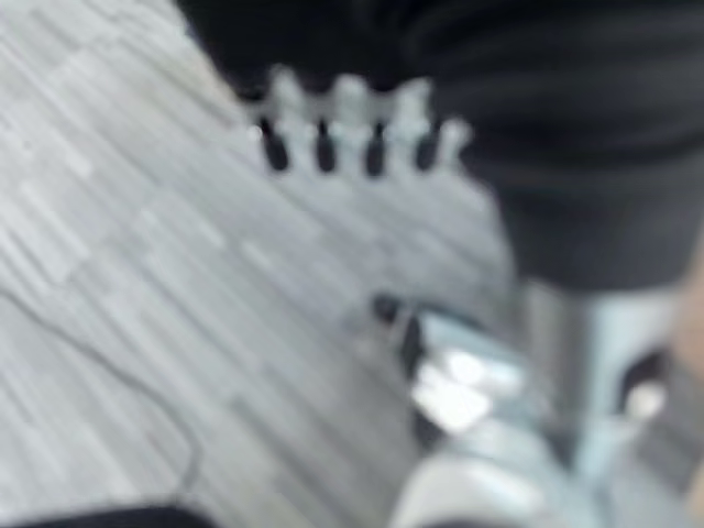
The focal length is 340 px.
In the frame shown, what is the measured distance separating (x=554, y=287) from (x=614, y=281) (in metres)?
0.023

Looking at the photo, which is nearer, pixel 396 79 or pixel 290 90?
pixel 396 79

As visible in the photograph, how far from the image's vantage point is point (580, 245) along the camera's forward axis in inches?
5.67

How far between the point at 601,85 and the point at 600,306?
0.314 feet

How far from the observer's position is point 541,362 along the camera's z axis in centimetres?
19.7

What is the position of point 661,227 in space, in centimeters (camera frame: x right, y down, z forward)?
(11.5, -2.2, 13.2)

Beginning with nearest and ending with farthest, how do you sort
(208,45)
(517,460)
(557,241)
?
(208,45) < (557,241) < (517,460)

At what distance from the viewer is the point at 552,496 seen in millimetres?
193

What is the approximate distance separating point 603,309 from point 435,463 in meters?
0.129

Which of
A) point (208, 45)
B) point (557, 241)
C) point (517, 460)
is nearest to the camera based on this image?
point (208, 45)

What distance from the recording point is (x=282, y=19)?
0.122m

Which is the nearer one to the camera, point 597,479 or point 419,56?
point 419,56

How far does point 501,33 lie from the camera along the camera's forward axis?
0.105m

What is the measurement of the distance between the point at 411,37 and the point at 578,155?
2.76 inches

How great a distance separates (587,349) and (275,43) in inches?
7.66

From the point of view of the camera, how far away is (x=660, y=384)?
17.4 cm

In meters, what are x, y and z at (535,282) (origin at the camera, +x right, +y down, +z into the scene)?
(0.085, -0.001, 0.167)

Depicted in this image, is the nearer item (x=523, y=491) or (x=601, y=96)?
(x=601, y=96)

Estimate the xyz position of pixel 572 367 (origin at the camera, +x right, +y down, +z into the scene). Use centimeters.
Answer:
(11.2, 4.5, 18.3)

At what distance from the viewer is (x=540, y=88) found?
0.112m

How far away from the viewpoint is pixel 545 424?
0.224 metres

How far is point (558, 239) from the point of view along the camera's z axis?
0.478ft
